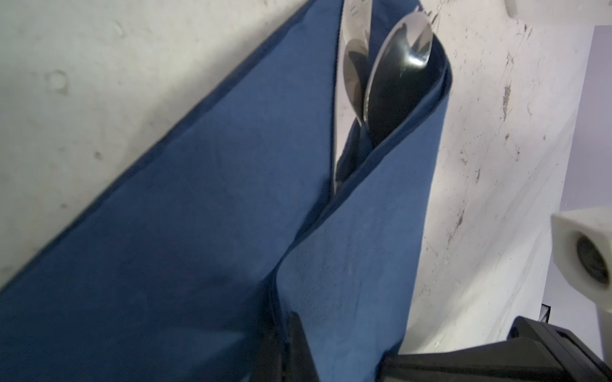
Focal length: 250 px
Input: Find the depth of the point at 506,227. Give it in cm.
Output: Maybe 27.7 centimetres.
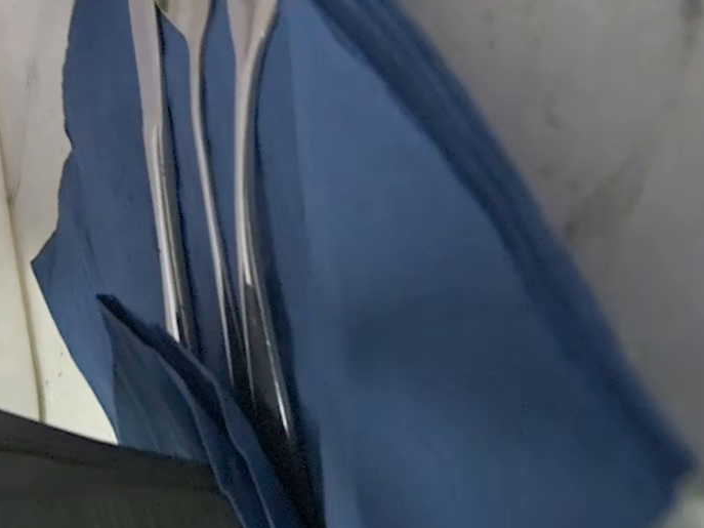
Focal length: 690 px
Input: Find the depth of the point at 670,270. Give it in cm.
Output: Maybe 9.2 centimetres.
